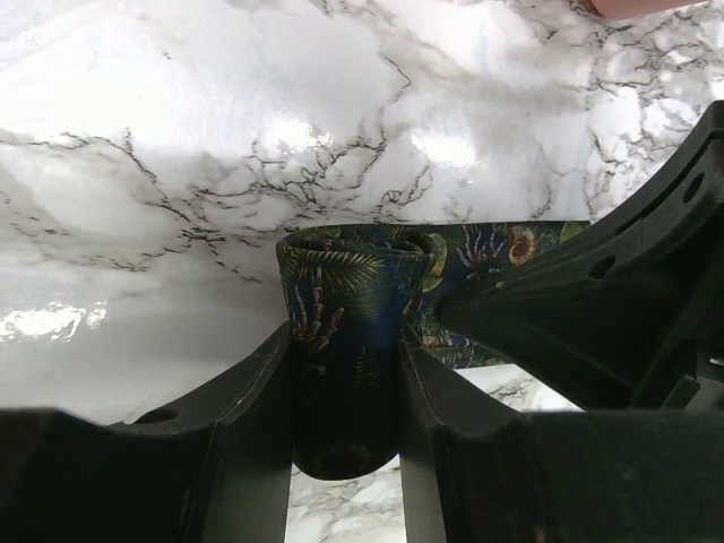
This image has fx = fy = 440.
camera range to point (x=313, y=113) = 16.9 cm
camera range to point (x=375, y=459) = 12.3 cm
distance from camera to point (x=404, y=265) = 11.8 cm
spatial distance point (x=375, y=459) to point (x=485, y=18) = 18.5 cm
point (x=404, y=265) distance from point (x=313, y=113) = 8.4 cm
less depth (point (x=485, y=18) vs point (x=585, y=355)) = Point (x=585, y=355)
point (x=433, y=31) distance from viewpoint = 18.3 cm
